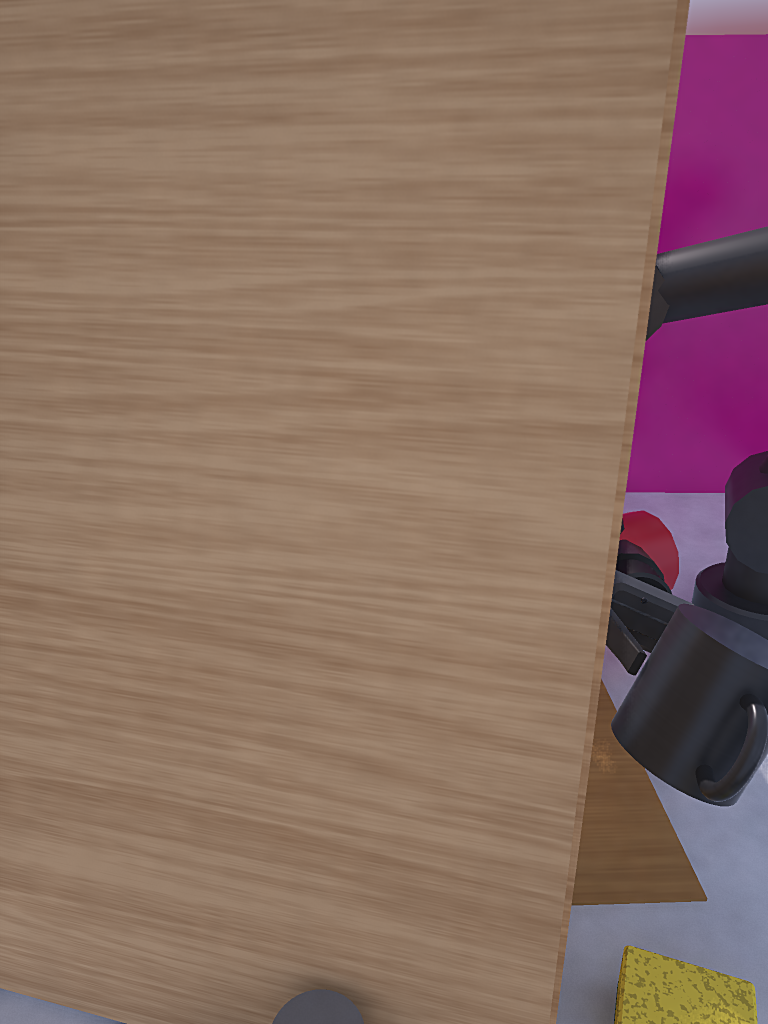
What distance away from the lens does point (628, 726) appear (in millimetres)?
476

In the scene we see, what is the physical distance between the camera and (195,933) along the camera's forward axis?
38.7cm

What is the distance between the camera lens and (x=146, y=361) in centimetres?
26.6

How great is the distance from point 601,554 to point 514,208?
4.37 inches

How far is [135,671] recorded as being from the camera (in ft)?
1.069

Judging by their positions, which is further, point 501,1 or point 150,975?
point 150,975

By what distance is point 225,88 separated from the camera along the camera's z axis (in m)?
0.224

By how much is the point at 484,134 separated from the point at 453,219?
2.3 centimetres

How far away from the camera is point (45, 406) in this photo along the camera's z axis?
0.284 m

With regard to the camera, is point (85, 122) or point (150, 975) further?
point (150, 975)

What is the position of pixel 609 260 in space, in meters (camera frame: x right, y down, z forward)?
(0.063, -0.071, 0.217)

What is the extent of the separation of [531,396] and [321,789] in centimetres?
19.1

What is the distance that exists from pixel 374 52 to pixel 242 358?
0.322 ft

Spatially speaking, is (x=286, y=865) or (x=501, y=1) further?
(x=286, y=865)

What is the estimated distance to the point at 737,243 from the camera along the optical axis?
744mm

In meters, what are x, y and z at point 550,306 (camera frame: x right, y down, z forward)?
(0.049, -0.060, 0.226)

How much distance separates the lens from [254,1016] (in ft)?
1.319
